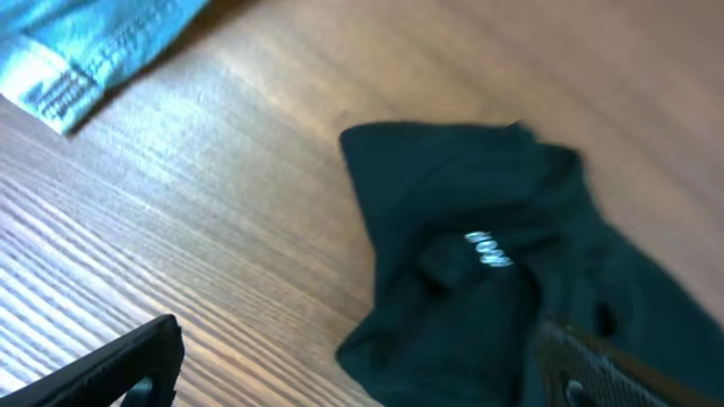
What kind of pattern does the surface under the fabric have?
Streaky wood grain
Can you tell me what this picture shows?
A crumpled dark piece of fabric with a small white marking lies on a brown wooden surface, with some blue fabric in the top left corner and dark gripper fingers at the bottom edge.
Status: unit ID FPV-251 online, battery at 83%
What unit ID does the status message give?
FPV-251
Would a 100 millimeters advance of the TCP along its approach vector fall short of the white lettering at column 488, row 249? True or false?
True
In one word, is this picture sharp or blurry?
Blurry
